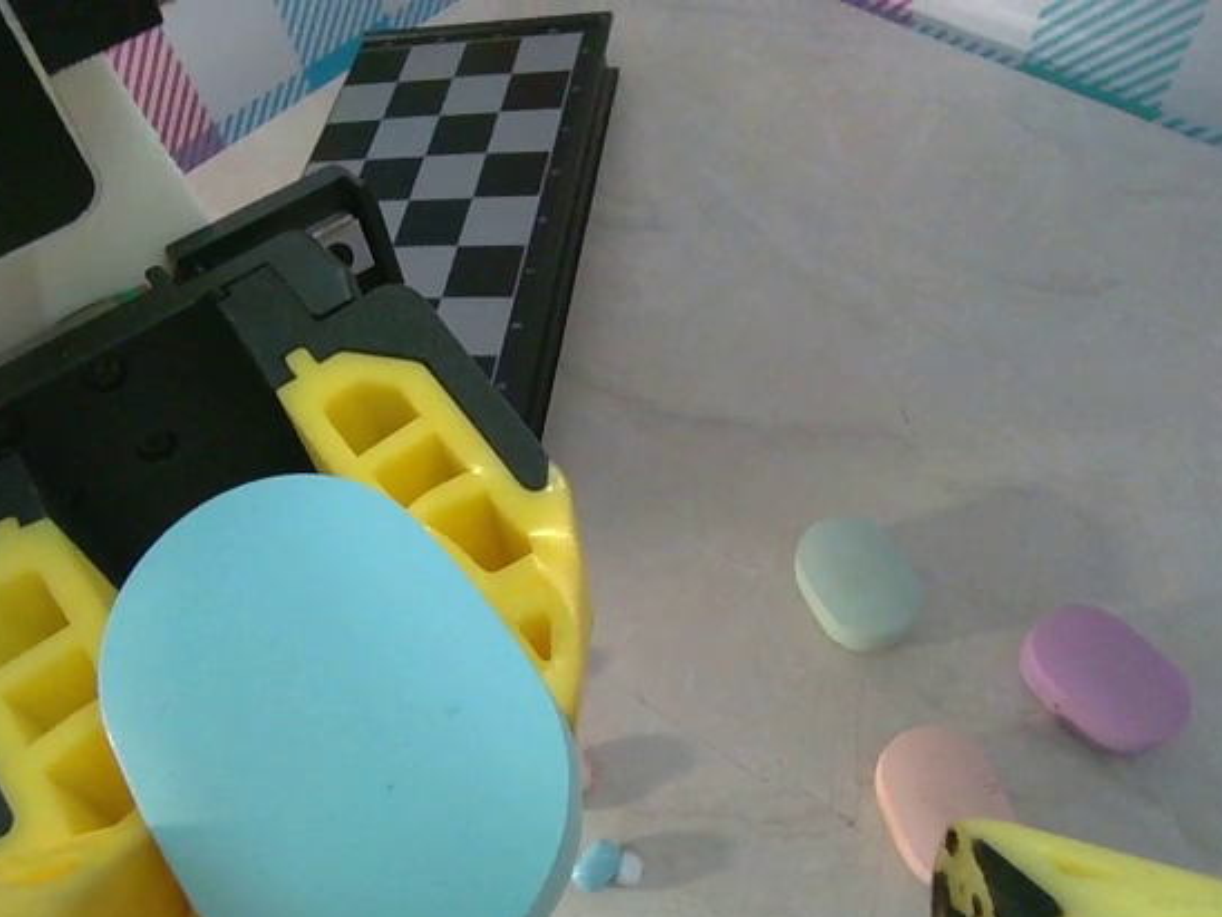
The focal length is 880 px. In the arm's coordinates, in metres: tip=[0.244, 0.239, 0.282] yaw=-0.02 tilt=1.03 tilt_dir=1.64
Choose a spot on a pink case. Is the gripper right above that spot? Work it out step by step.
Pink case: at (1098, 674)
Spot straight below the gripper: (558, 869)
Gap right in the picture ~ 0.174 m
Gap up in the picture ~ 0.111 m
Picture right, in the arm's axes = (cos(yaw), sin(yaw)) = (cos(-0.02), sin(-0.02)) = (1.000, -0.020)
Picture up, in the arm's axes = (-sin(yaw), cos(yaw)) = (0.020, 1.000)
Move = gap right * picture right + gap up * picture up = 0.174 * (1.000, -0.020) + 0.111 * (0.020, 1.000) = (0.176, 0.108) m
New position = tip + move = (0.244, 0.239) + (0.176, 0.108) = (0.420, 0.347) m
Distance to move = sqrt(0.176**2 + 0.108**2) = 0.206 m
Lined up (within 0.02 m)? 0.206 >= 0.02, so no
